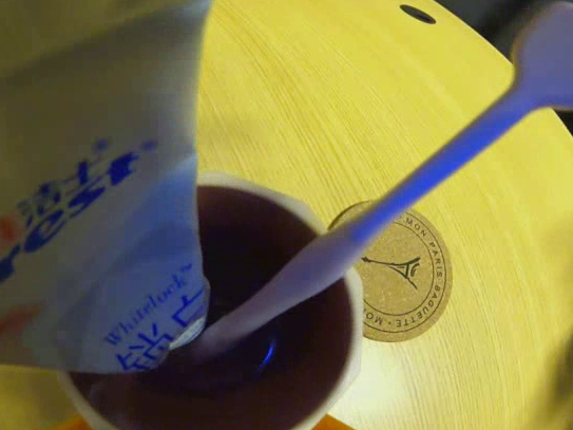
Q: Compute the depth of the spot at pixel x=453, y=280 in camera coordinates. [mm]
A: 223 mm.
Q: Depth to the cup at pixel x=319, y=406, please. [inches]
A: 3.0 in.
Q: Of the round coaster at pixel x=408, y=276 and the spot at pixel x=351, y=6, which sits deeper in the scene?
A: The spot at pixel x=351, y=6.
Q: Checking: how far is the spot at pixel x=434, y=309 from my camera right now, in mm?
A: 209 mm.
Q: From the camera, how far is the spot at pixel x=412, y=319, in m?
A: 0.202 m.
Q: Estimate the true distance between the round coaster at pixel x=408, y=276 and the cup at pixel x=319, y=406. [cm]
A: 15.3 cm.
